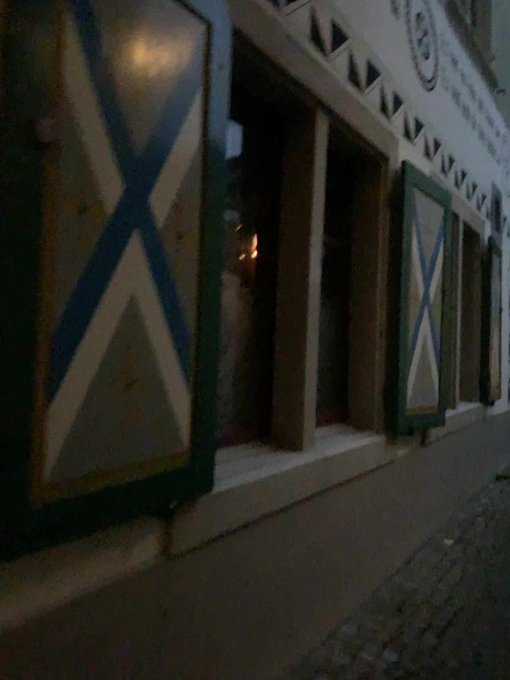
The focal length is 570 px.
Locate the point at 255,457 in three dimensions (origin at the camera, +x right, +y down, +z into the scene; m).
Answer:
(0.00, 0.50, 2.29)

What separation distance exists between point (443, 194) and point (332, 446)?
6.52 feet

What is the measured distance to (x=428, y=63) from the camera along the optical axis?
12.8 feet

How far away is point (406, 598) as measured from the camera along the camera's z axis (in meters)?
2.93

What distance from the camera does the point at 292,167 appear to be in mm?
2512

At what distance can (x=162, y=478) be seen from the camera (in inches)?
61.3

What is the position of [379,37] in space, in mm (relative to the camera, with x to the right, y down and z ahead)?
(681, -1597, 3059)

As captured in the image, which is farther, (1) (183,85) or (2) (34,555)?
(1) (183,85)

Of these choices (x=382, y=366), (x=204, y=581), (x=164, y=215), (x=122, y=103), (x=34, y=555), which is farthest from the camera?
(x=382, y=366)

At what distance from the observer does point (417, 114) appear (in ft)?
12.1

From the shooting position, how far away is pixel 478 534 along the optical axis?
3.90 m

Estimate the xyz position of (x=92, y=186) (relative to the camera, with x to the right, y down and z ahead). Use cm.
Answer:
(-38, -35, 134)

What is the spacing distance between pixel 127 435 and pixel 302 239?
4.39ft

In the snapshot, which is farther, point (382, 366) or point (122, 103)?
point (382, 366)

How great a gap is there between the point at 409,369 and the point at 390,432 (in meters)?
0.40

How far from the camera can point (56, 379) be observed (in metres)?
1.26

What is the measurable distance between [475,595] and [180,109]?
282cm

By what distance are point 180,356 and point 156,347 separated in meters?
0.11

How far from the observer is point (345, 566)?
2711 millimetres

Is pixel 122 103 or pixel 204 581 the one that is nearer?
pixel 122 103

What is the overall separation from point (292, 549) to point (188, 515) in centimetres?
72

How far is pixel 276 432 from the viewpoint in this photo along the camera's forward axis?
248 centimetres

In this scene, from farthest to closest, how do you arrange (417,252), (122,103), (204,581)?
(417,252)
(204,581)
(122,103)
